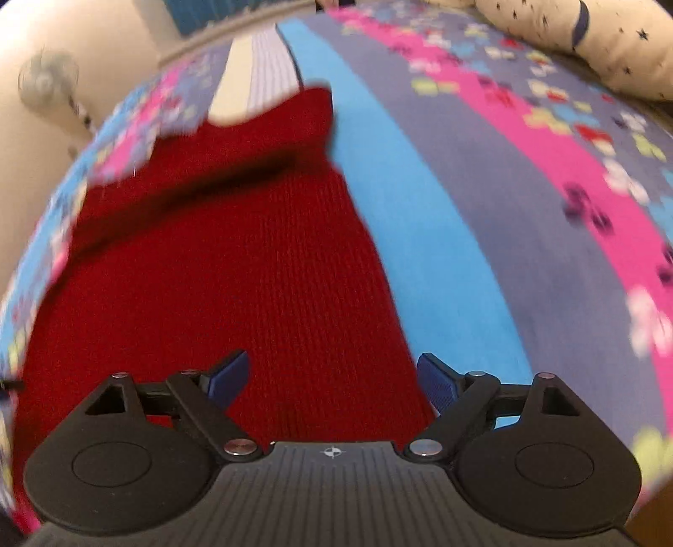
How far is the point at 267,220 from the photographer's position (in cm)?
28.8

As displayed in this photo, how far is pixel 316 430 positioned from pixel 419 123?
1.199ft

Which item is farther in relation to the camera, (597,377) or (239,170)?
(239,170)

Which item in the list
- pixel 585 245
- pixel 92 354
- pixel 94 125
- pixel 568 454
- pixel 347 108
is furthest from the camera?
pixel 94 125

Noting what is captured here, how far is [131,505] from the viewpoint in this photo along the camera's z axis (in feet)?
0.113

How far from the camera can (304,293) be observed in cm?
23.6

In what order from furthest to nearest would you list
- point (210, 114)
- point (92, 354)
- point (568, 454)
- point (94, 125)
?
point (94, 125) > point (210, 114) > point (92, 354) > point (568, 454)

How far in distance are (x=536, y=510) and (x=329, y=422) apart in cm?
16.1

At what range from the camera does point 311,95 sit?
14.77 inches

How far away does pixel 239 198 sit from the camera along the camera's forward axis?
317 millimetres

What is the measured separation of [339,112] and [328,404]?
0.396 metres

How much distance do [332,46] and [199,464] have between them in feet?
2.940

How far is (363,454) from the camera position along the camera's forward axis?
56 millimetres

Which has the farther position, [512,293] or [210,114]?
[210,114]

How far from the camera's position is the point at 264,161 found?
317 millimetres

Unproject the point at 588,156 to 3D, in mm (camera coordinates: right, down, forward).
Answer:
(319, -157, 274)

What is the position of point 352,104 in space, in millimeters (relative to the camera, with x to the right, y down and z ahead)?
(29, -269, 424)

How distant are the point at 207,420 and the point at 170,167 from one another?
1.302ft

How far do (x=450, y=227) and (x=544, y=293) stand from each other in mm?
99

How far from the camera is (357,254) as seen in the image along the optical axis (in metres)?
0.241

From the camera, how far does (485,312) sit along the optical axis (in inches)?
8.28

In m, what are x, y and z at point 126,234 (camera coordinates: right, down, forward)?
(-0.272, -0.062, 0.348)

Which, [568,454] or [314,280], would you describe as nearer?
[568,454]
